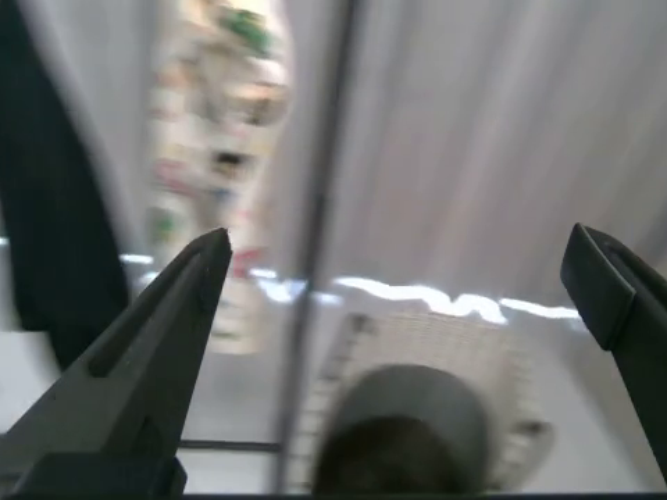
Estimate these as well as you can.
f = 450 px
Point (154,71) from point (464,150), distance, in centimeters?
87.4
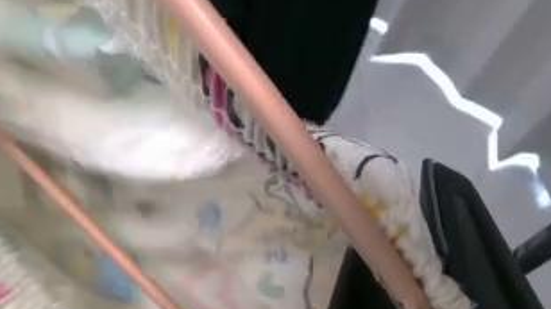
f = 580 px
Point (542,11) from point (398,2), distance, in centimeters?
36.3
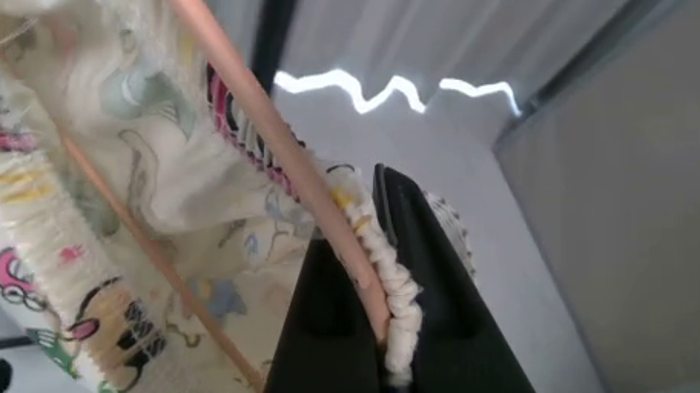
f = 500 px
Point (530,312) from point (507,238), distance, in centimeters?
21.7
